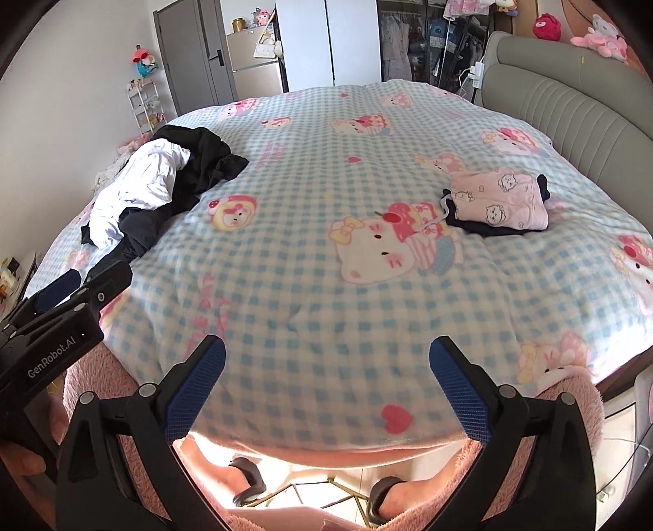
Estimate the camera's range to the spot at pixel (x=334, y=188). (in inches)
Looks like 21.8 inches.
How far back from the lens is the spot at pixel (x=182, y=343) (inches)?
That's 12.6 inches.
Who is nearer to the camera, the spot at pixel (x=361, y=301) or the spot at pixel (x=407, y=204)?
It looks like the spot at pixel (x=361, y=301) is nearer.
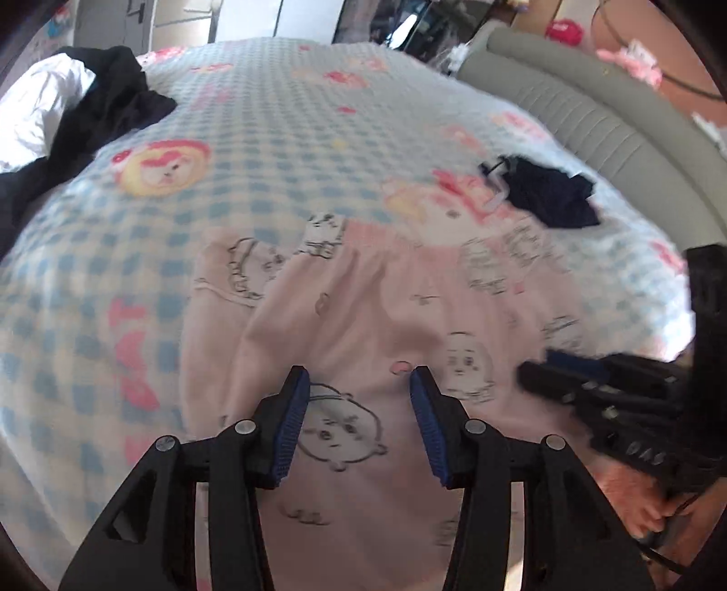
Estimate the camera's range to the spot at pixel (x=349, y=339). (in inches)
Looks like 4.7 inches.
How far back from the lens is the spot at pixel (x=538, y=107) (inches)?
That's 26.8 inches.
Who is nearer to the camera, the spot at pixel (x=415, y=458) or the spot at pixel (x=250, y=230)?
It looks like the spot at pixel (x=415, y=458) is nearer.
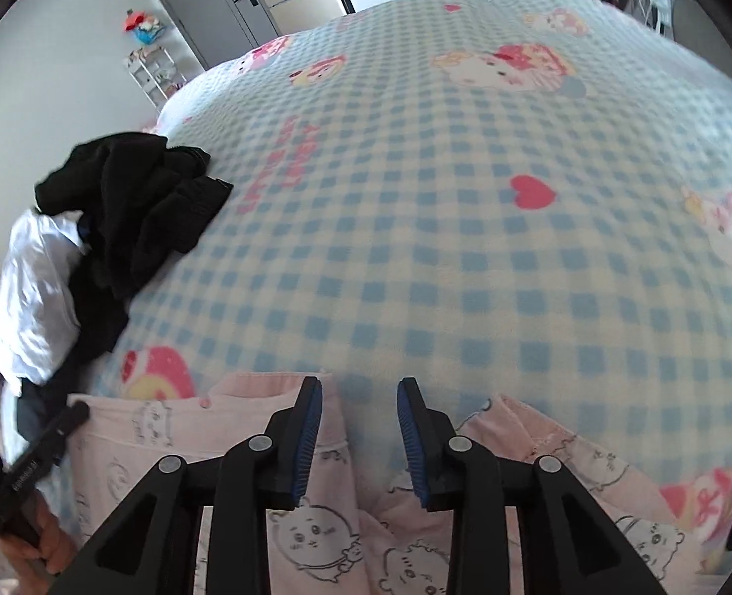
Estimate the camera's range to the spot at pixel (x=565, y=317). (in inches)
Looks like 5.2 inches.
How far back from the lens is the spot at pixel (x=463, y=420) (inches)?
That's 4.9 inches.
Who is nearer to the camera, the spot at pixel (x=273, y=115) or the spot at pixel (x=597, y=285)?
It looks like the spot at pixel (x=597, y=285) is nearer.
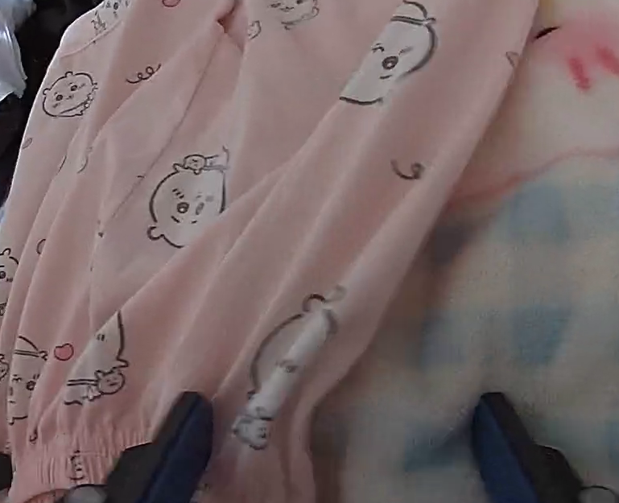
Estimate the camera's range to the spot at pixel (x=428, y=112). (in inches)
Looks like 4.7 inches.
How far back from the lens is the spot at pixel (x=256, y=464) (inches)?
That's 4.3 inches.
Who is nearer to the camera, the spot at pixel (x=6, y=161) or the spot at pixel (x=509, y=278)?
It looks like the spot at pixel (x=509, y=278) is nearer.
